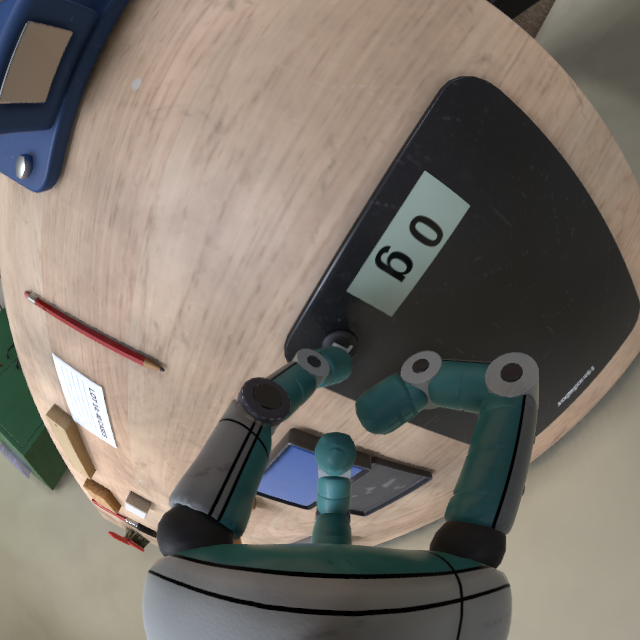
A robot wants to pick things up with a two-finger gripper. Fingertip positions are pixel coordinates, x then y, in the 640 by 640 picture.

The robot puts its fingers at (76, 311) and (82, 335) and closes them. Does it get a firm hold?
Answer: Yes

